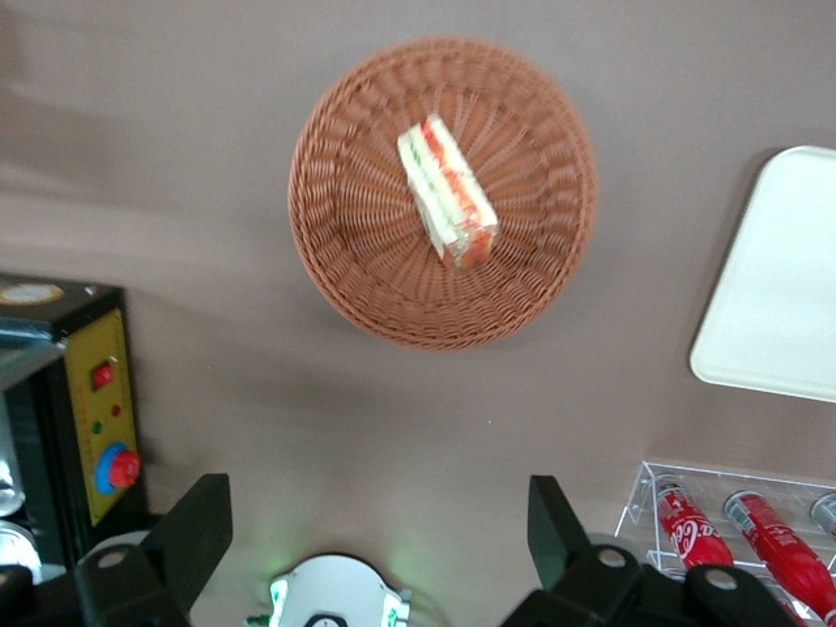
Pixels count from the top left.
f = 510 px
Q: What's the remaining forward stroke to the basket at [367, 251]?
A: 396 mm
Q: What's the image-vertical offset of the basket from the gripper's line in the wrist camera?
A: 62 mm up
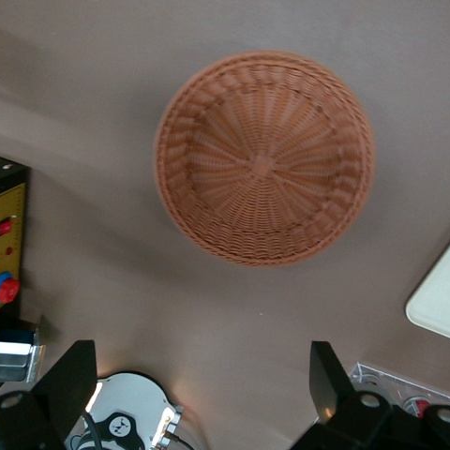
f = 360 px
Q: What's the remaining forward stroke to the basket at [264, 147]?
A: 380 mm
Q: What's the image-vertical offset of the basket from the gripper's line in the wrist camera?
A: 109 mm up
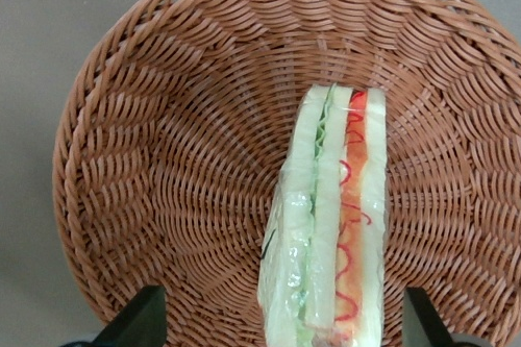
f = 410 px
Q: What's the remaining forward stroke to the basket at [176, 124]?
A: 114 mm
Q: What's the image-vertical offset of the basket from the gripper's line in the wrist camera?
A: 60 mm up
